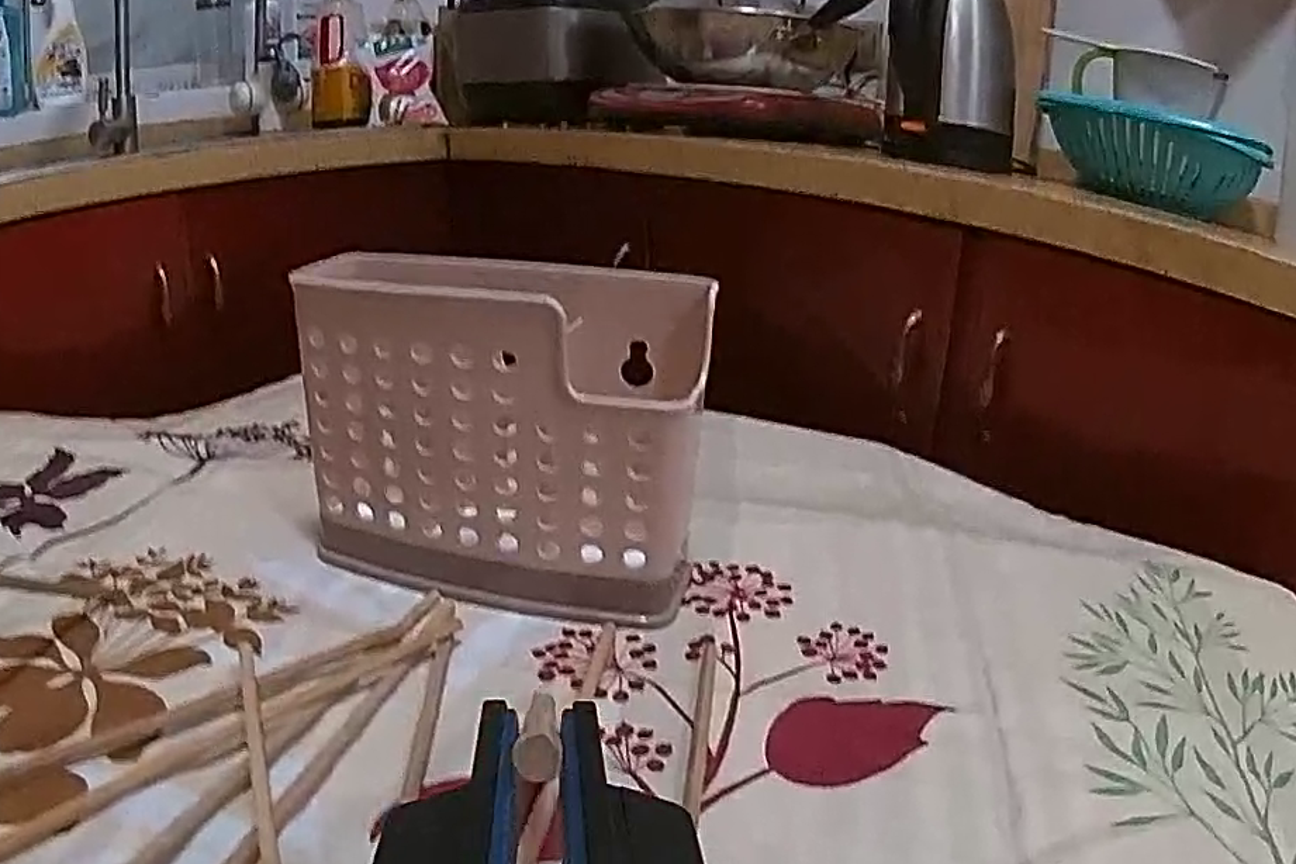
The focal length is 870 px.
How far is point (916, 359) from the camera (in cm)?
70.3
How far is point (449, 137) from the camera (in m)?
1.088
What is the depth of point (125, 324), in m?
0.890
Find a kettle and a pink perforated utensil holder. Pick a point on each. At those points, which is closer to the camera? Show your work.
Kettle: at (949, 99), depth ≈ 73.9 cm
Pink perforated utensil holder: at (504, 417), depth ≈ 36.1 cm
Depths: 36.1 < 73.9
Answer: pink perforated utensil holder
